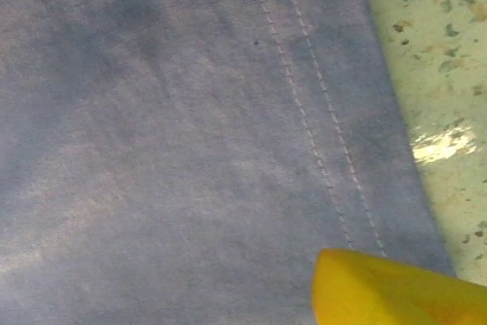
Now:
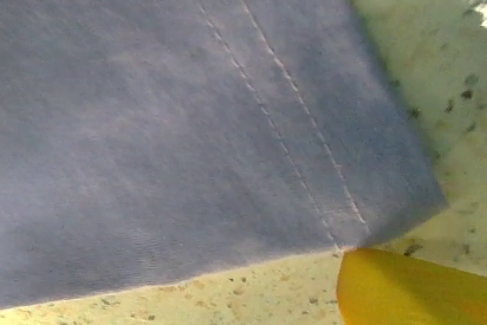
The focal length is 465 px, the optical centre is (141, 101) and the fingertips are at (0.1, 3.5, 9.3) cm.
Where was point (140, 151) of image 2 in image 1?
[238, 232]
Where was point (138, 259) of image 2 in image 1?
[217, 316]
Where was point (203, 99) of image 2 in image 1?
[297, 203]
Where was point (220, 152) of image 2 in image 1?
[301, 243]
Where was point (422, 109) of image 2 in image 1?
[449, 239]
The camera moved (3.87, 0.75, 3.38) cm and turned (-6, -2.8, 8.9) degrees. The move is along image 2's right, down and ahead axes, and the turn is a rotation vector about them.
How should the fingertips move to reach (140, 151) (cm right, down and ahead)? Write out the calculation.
Match in image 1: (238, 232)
Lens distortion: small
Corrected for the turn = (238, 232) rotated by (6, 2.8, -8.9) degrees = (275, 164)
Shift in x = 275 − 140 = 135 px
Pixels from centre = 275 − 141 = 134 px
Depth = (focal length × move right − pixels from centre × move ahead) / shift = (465 × 3.87 − 134 × 3.38) / 135 = (1799.55 − 452.92) / 135 = 1346.63 / 135 = 10.0 cm
Right of the camera = (x − centre x) × depth / focal length = (140 − 141) × 10.0 / 465 = 0.0 cm
Down from the camera = (y − centre y) × depth / focal length = (151 − 101) × 10.0 / 465 = 1.1 cm
Offset = (right, down, depth) − fingertips = (0.0, 1.1, 10.0) − (0.1, 3.5, 9.3) = (-0.1, -2.4, 0.7) cm
If I closed now, would that point be between the fingertips? no
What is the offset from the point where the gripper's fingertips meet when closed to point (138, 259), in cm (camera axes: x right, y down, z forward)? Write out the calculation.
Match in image 1: (217, 316)
Lens distortion: small
Corrected for the turn = (217, 316) rotated by (6, 2.8, -8.9) degrees = (265, 246)
Shift in x = 265 − 138 = 127 px
Pixels from centre = 265 − 141 = 124 px
Depth = (focal length × move right − pixels from centre × move ahead) / shift = (465 × 3.87 − 124 × 3.38) / 127 = (1799.55 − 419.12) / 127 = 1380.43 / 127 = 10.9 cm
Right of the camera = (x − centre x) × depth / focal length = (138 − 141) × 10.9 / 465 = -0.1 cm
Down from the camera = (y − centre y) × depth / focal length = (259 − 101) × 10.9 / 465 = 3.7 cm
Offset = (right, down, depth) − fingertips = (-0.1, 3.7, 10.9) − (0.1, 3.5, 9.3) = (-0.2, 0.2, 1.6) cm
If I closed now, would that point be between the fingertips? maybe
